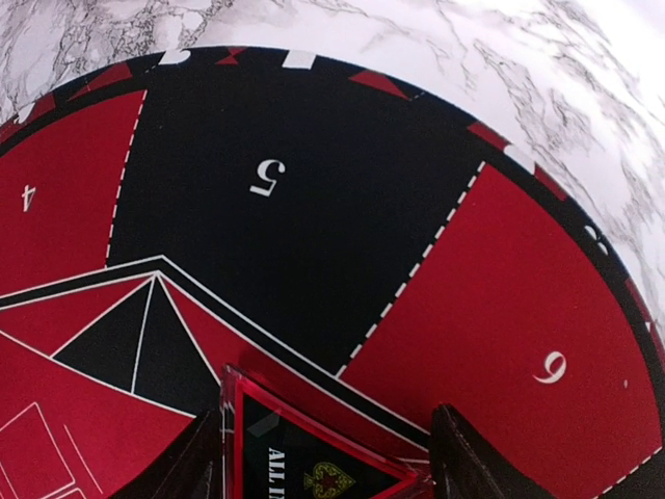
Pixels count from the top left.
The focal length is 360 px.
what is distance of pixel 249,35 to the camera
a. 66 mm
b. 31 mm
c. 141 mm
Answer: c
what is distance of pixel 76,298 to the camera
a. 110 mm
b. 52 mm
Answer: a
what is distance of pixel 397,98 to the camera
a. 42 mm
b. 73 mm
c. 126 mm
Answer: c
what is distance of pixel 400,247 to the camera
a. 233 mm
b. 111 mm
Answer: b
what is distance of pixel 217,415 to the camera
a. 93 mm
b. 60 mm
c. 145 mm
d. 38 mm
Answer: a
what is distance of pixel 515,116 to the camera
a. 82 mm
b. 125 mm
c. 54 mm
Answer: b
